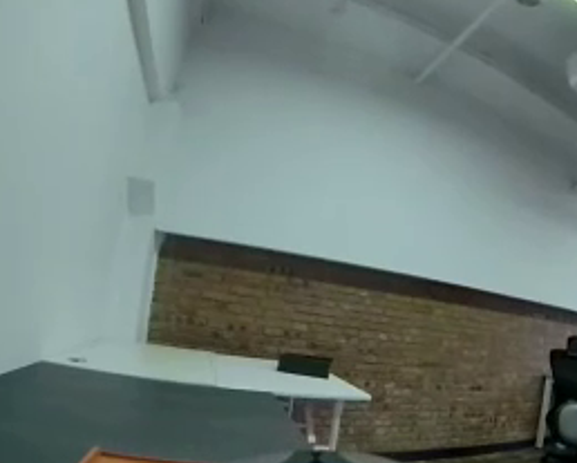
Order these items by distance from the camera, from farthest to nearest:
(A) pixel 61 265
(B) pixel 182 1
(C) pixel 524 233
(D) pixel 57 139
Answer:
1. (C) pixel 524 233
2. (B) pixel 182 1
3. (A) pixel 61 265
4. (D) pixel 57 139

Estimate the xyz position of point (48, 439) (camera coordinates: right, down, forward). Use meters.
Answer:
(-0.409, 0.326, 0.432)

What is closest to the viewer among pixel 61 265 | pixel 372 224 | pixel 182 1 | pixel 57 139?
pixel 57 139

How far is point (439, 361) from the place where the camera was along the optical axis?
222.6cm

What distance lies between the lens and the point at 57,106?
873mm

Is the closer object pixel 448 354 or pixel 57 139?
pixel 57 139

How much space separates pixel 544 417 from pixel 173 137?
3719mm

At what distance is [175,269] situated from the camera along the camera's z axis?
77.86 inches

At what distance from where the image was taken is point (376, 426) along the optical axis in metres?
2.009

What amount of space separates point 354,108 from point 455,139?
34.11 inches

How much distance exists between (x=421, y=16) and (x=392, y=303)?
2025mm

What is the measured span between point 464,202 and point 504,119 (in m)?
1.061

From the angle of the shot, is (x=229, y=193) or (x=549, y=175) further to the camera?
(x=549, y=175)

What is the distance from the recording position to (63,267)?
3.517 ft

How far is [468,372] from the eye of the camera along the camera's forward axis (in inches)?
88.89

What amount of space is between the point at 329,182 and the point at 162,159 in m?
1.016

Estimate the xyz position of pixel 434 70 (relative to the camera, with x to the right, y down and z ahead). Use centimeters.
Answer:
(111.5, -129.8, 246.4)

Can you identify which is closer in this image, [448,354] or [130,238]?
[130,238]

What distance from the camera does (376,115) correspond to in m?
2.365

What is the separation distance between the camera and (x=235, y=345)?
6.407 ft

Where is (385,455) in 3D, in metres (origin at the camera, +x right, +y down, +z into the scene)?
(0.673, 1.548, 1.968)

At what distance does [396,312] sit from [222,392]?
5.258 ft

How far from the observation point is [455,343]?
7.504 ft
